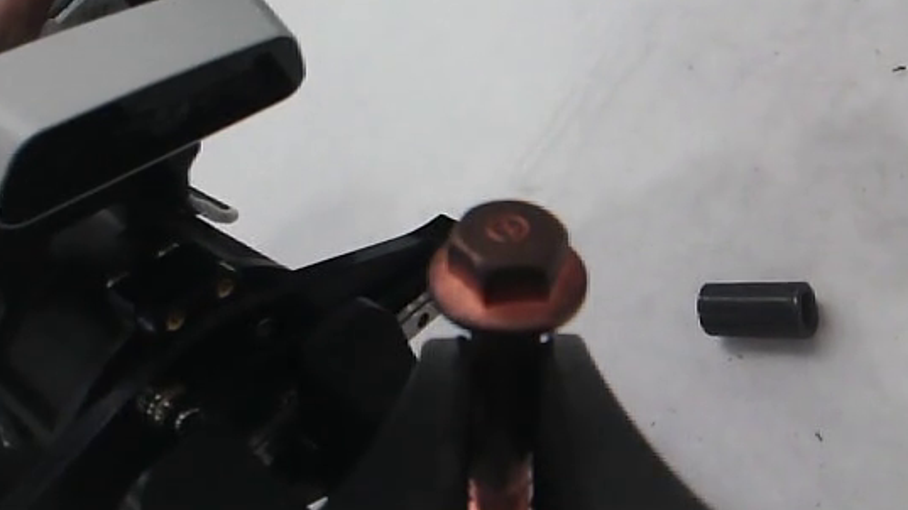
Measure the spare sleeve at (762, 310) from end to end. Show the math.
Physical size ≈ 3.7 cm
Opposite edges: (697, 310), (819, 310)
Size in pixels = 819 − 697 = 122 px
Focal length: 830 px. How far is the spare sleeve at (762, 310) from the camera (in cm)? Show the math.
Distance = focal length × physical size ÷ size in pixels = 830 × 3.7 ÷ 122 = 25.2 cm
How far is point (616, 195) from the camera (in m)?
0.336
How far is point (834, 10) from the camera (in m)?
0.312
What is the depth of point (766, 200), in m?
0.295
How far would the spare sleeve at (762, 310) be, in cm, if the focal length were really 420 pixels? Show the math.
Distance = focal length × physical size ÷ size in pixels = 420 × 3.7 ÷ 122 = 12.7 cm
